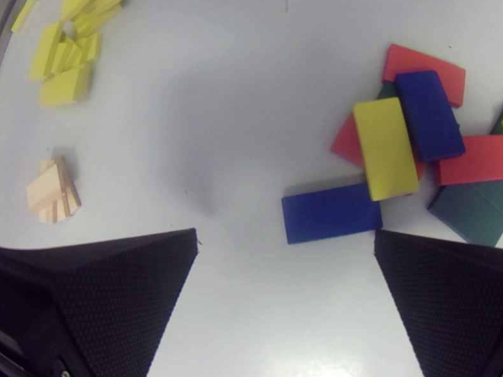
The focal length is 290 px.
If this photo were flipped left-to-right, on which side would the blue brick at <332, 210> appear, right or left? left
Relative to the yellow brick at <385, 148>, is the camera's pointing error a leftward one? yes
Someone sharing the camera's viewpoint is told to glance toward the yellow brick at <385, 148>. With 12 o'clock straight ahead, should they glance nearer 3 o'clock or 9 o'clock? 3 o'clock
